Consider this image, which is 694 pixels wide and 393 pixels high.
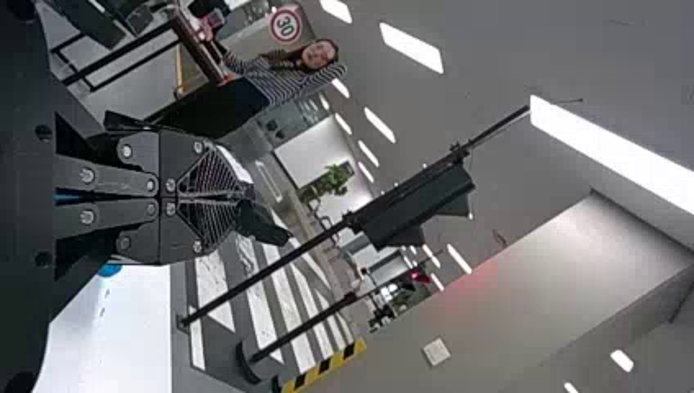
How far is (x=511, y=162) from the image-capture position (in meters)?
3.305

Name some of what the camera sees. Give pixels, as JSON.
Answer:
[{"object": "packet", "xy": [267, 226]}]

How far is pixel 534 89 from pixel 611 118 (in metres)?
0.621

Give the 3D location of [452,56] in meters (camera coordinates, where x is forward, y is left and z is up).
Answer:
(3.257, -0.919, 1.274)

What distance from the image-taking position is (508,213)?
13.069 ft

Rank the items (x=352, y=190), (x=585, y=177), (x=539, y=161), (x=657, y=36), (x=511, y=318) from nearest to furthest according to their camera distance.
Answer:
(x=657, y=36)
(x=511, y=318)
(x=585, y=177)
(x=539, y=161)
(x=352, y=190)

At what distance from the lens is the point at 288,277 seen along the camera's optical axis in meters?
4.810

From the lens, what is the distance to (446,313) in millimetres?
2269

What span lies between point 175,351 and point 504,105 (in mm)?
2887

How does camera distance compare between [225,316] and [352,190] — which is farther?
[352,190]

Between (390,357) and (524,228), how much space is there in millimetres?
2361

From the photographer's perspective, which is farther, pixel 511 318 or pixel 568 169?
pixel 568 169

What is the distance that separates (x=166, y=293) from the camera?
2.190ft

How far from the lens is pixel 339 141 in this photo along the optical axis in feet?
24.036

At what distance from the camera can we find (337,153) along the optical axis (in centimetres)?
734.4

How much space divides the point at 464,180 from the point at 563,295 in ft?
2.925

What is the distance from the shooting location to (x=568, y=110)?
7.178 ft

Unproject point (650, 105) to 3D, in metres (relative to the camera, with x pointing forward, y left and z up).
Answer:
(1.719, -1.454, 0.436)
